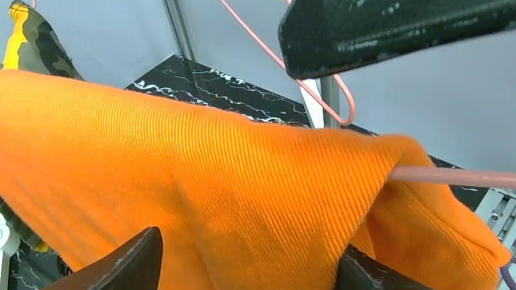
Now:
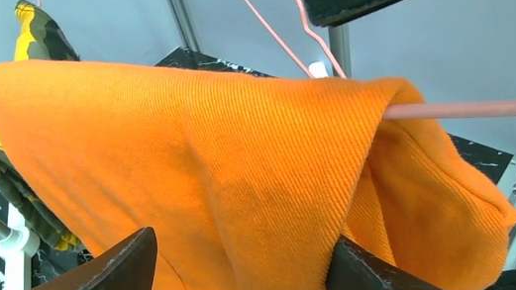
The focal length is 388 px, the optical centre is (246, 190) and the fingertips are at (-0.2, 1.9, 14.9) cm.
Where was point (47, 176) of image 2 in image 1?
[23, 195]
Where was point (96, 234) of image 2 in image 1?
[77, 253]
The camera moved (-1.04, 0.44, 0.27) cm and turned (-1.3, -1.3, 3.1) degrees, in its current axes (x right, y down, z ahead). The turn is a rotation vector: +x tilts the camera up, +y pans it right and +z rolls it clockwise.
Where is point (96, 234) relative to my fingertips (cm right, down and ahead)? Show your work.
Same point in image 1: (77, 253)
Lens distortion: too large to triangulate
Estimated depth ~ 23.3 cm
Right of the camera = (x - centre x) * depth / focal length = (96 - 246) * 23.3 / 388 = -9.0 cm
Down from the camera = (y - centre y) * depth / focal length = (234 - 190) * 23.3 / 388 = 2.6 cm
From the fingertips = (right, down, depth) - fingertips = (-9.0, 2.6, 23.3) - (-0.2, 1.9, 14.9) = (-8.8, 0.7, 8.4) cm
Between the fingers? no
